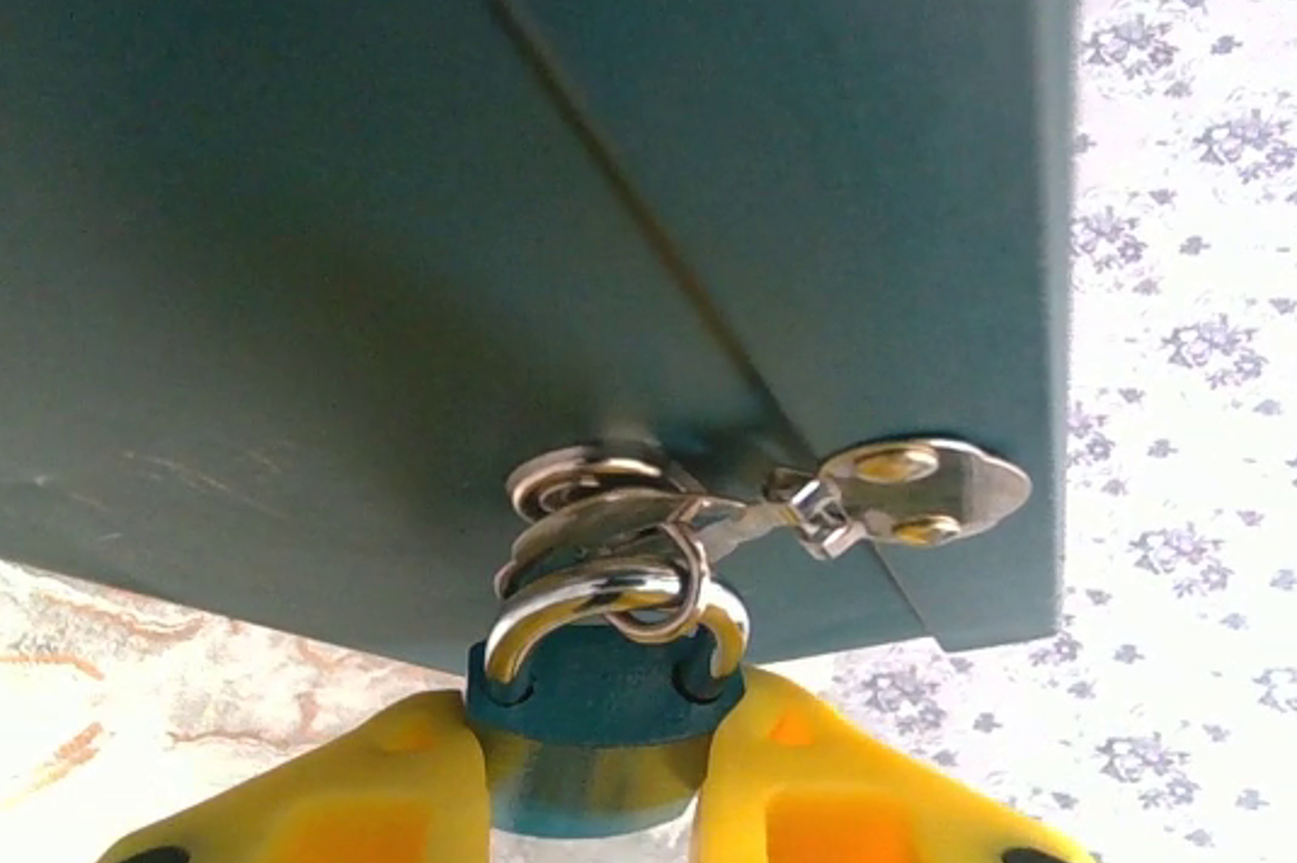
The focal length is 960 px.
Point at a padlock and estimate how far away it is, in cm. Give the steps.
Location: (592, 718)
Edges: (466, 696), (740, 696)
Size in pixels = 740 - 466 = 274 px
Real size ≈ 2.5 cm
Distance = focal length × real size / size in pixels = 960 × 2.5 / 274 = 8.8 cm
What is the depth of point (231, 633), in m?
0.160
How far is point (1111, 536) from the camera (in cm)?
53.7
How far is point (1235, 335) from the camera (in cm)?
51.9
